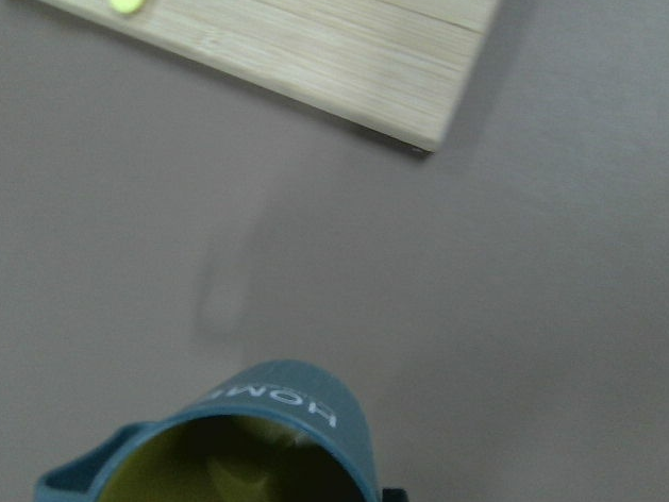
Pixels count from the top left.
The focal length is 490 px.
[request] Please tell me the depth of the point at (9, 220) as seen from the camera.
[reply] Approx. 32.1 cm
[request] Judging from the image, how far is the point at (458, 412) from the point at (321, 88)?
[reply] Approx. 18.8 cm
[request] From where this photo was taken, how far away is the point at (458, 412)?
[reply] Approx. 25.8 cm
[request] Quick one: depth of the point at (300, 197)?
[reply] Approx. 28.4 cm
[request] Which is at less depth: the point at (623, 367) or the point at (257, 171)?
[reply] The point at (623, 367)
